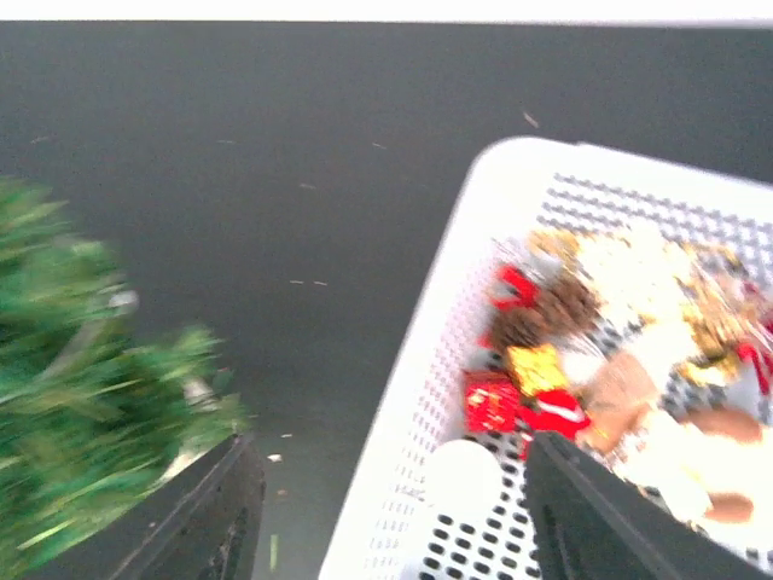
1. Depth reading at the pine cone at (519, 326)?
roughly 0.333 meters
2. The pine cone at (519, 326) — how wide is it in reality?
roughly 0.039 meters
